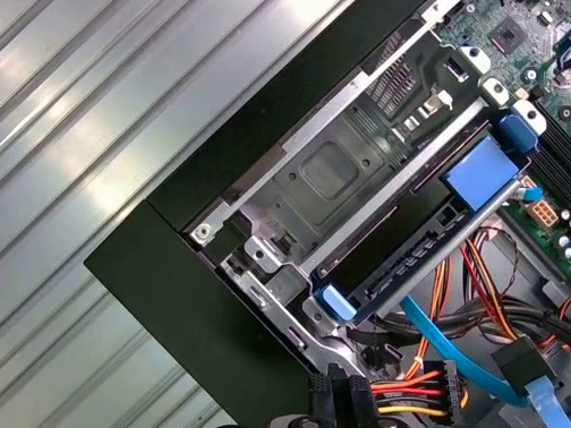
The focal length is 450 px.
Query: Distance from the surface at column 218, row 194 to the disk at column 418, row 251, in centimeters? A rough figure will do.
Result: About 9 cm
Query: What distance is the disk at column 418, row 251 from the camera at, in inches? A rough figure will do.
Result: About 8 in
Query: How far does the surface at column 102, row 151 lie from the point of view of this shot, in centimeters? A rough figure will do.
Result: About 36 cm
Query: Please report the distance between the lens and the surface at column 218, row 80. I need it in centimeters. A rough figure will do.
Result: About 35 cm
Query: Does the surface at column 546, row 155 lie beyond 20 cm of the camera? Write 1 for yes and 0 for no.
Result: 1
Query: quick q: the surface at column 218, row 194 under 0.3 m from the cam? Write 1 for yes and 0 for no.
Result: 1
